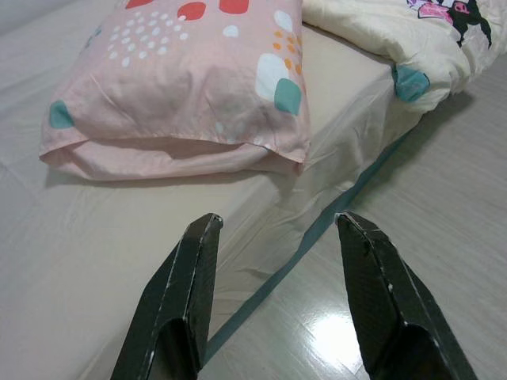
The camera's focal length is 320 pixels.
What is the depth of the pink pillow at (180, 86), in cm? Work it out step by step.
Actual span ≈ 35.9 cm
Edge pixels: (56, 93), (303, 81)
Span in the image = sqrt((303 - 56)^2 + (93 - 81)^2) = 247 px
Distance from the camera = focal length * actual span / span in the image = 320 * 35.9 / 247 = 46.5 cm
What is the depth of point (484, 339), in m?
0.770
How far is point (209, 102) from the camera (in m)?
0.443
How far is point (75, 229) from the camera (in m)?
0.487
